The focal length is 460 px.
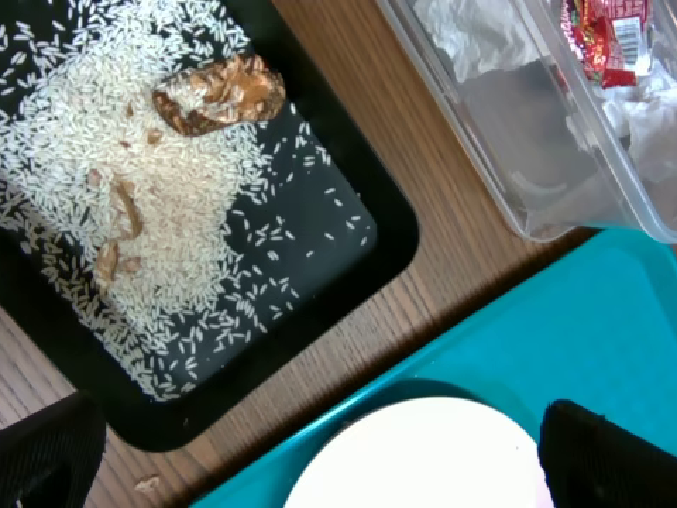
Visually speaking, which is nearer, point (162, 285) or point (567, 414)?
point (567, 414)

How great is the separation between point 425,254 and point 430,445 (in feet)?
0.391

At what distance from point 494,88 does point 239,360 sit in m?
0.215

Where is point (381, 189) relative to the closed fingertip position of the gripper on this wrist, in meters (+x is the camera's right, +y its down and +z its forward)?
(0.027, -0.069, 0.159)

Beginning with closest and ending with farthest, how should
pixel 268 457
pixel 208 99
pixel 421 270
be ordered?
pixel 208 99 → pixel 268 457 → pixel 421 270

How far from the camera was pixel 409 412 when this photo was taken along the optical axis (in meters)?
0.277

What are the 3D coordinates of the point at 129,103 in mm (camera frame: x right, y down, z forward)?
(-113, -81, 243)

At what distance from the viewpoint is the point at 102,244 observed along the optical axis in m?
0.243

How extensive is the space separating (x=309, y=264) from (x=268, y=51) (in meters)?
0.121

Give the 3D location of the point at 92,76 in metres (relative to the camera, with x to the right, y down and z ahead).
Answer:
(-0.131, -0.094, 0.239)

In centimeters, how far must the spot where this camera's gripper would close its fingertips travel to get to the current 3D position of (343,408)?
18.8

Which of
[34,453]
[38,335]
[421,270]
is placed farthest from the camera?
[421,270]

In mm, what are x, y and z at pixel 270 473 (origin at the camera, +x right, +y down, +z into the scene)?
(-41, 131, 271)

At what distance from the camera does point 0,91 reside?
0.749 feet

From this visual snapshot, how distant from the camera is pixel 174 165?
0.249m

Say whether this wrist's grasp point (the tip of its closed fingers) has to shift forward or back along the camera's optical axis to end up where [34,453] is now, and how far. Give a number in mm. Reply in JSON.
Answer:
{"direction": "back", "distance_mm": 24}

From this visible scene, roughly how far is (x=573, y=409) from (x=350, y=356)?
20.2cm

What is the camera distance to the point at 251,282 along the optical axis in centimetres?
26.4

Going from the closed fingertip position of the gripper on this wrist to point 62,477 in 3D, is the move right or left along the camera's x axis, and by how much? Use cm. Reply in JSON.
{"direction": "left", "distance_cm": 4.6}

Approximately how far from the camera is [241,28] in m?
0.256

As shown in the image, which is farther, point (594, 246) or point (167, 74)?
point (594, 246)

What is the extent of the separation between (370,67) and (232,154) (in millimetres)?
100

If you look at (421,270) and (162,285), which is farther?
(421,270)

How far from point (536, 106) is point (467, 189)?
68 millimetres

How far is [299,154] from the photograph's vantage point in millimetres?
268

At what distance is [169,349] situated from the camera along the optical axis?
10.01 inches

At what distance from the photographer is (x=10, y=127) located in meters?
0.230
